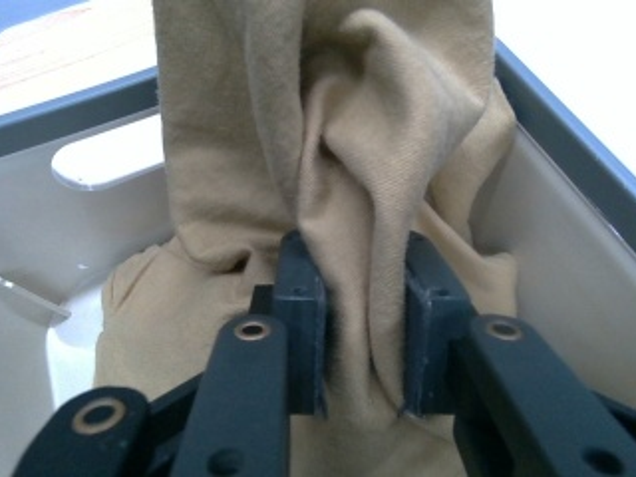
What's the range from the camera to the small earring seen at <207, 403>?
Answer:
No small earring visible.
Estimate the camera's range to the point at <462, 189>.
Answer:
About 12.5cm.
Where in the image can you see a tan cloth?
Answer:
<362, 199>
